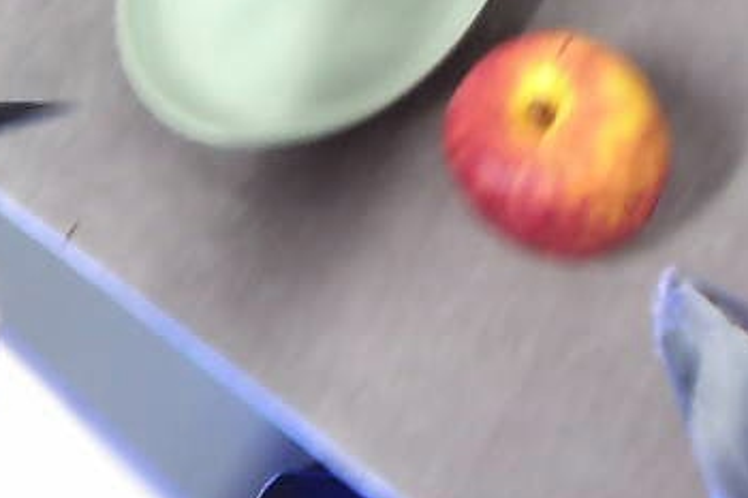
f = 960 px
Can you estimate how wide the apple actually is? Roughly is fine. 7 centimetres.
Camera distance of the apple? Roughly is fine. 30 centimetres.
